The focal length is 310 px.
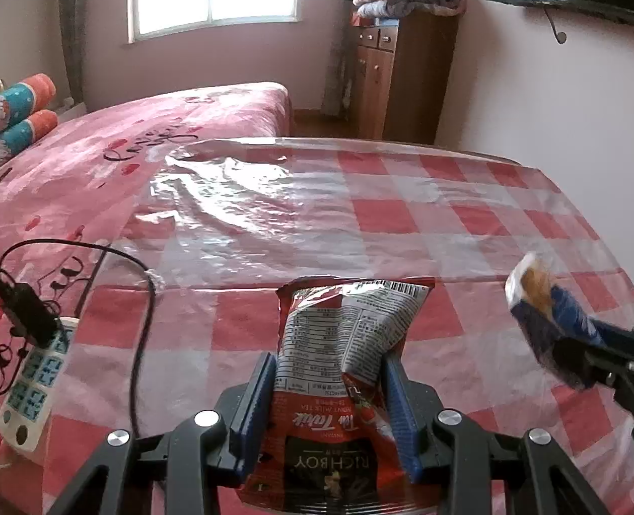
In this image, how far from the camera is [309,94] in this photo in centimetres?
230.0

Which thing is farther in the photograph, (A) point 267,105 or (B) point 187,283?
(A) point 267,105

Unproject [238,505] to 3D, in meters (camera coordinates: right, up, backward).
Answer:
(-0.040, -0.119, -0.110)

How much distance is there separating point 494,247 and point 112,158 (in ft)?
2.782

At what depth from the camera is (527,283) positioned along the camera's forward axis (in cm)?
13.7

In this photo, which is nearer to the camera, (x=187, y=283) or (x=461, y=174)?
(x=187, y=283)

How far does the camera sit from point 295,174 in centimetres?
33.8

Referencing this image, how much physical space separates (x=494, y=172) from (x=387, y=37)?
132.1 cm

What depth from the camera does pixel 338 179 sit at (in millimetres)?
334

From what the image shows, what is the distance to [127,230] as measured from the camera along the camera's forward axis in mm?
254

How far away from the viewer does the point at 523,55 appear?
731mm

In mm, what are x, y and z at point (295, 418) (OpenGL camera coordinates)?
(-8, -57, -99)

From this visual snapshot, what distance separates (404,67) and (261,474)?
1.599 metres

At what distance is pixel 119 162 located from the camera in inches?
24.61

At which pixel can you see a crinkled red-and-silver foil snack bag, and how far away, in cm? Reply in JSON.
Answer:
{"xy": [338, 356], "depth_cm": 10.9}

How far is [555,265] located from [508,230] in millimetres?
66

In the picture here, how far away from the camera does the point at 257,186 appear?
31.6 cm

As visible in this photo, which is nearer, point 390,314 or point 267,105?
point 390,314
